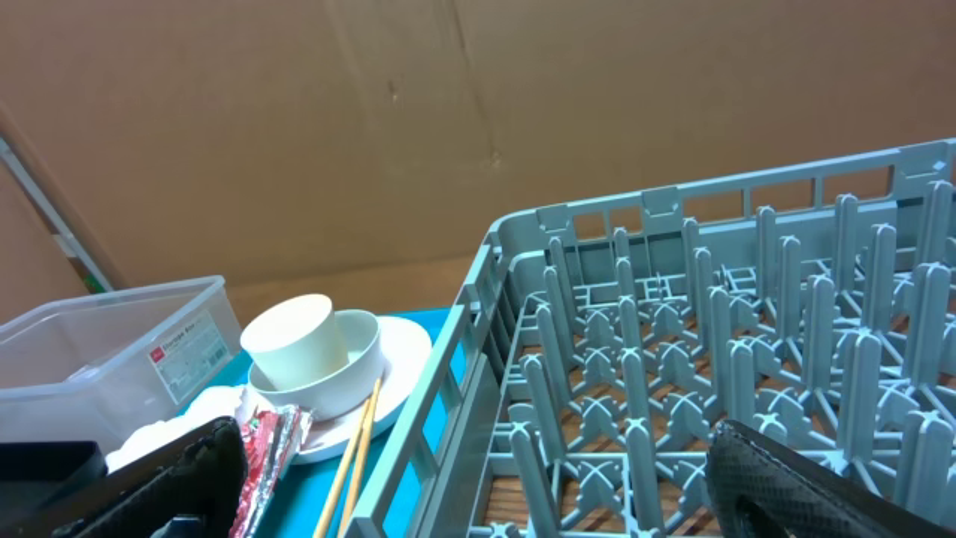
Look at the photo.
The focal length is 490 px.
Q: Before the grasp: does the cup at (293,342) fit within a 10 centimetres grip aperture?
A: Yes
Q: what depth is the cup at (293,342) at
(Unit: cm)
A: 36.3 centimetres
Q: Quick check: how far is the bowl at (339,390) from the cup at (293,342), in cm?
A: 5.5 centimetres
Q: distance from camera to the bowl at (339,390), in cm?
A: 38.6 centimetres
